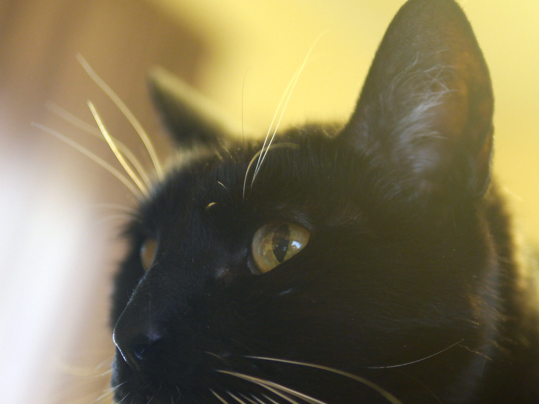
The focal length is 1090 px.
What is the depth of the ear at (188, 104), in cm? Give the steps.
Edge pixels: (153, 68), (219, 145)
True span ≈ 3.3 cm
Apparent span = √((219 − 153)² + (145 − 68)²) = 101 px
Distance = focal length × true span ÷ apparent span = 1090 × 3.3 ÷ 101 = 35.6 cm
